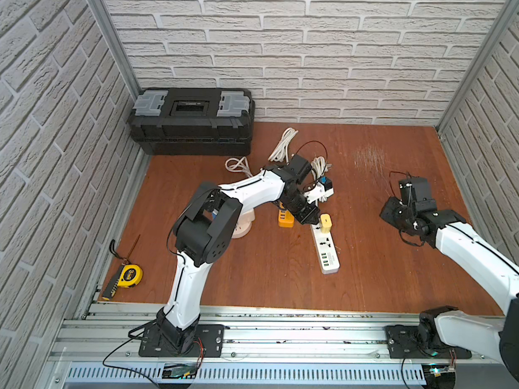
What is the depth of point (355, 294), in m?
0.835
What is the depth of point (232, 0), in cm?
88.9
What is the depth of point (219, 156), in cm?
112.0
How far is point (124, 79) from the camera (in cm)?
105.9
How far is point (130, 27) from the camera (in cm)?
95.0
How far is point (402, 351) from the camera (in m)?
0.743
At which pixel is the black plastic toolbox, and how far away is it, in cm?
(162, 121), 100.5 cm
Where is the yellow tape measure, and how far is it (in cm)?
(127, 275), 83.5 cm
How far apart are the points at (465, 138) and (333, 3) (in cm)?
69.2
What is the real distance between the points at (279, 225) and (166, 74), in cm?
66.8
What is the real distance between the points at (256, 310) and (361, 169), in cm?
58.4
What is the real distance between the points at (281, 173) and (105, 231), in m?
0.637
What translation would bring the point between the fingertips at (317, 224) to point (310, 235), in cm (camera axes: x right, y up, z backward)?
-1.8, -3.7, -0.8
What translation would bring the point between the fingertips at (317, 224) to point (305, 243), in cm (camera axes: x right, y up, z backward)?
-3.4, -5.9, -0.3
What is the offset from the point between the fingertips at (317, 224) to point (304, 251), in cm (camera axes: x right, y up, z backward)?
-4.1, -7.9, 1.9
